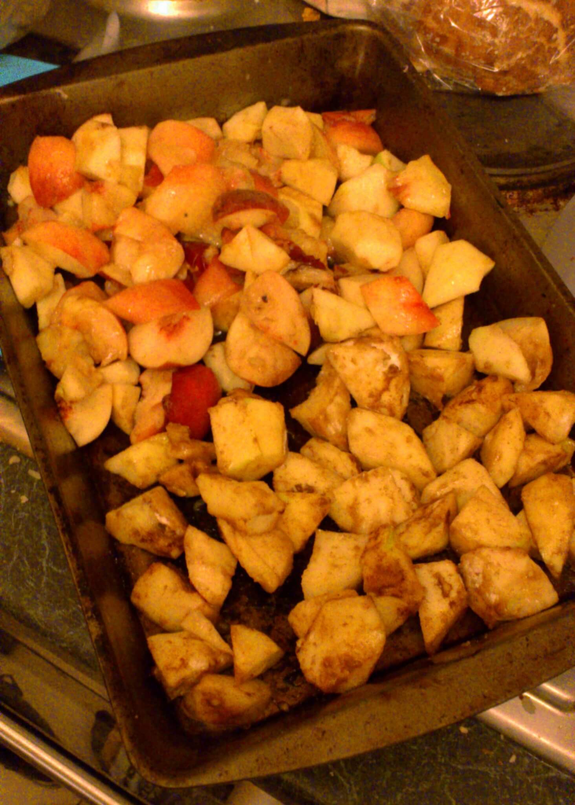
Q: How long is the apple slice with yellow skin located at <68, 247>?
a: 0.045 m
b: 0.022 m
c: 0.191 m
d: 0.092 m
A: a: 0.045 m
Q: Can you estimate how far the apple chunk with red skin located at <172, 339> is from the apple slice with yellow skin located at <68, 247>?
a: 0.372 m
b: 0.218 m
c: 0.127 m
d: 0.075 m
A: d: 0.075 m
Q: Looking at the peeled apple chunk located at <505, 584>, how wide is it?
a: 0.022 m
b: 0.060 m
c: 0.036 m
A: c: 0.036 m
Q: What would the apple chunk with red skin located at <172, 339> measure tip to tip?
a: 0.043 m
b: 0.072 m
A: a: 0.043 m
